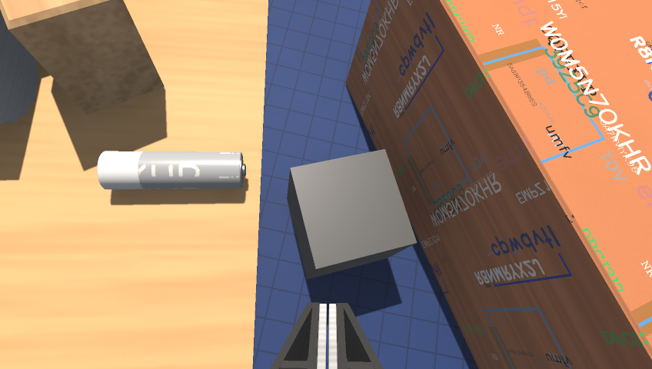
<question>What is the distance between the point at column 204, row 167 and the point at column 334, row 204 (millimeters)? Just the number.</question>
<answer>52</answer>
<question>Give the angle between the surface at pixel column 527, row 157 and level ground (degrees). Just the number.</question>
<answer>89</answer>
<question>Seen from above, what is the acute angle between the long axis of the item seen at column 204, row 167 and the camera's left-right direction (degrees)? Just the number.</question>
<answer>3</answer>
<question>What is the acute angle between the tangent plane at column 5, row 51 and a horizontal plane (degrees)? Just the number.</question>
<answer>90</answer>
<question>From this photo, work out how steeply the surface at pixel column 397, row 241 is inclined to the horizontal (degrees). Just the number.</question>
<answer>0</answer>
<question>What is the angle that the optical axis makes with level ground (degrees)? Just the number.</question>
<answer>69</answer>
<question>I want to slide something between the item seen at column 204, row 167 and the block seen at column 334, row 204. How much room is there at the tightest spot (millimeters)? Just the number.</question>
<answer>18</answer>
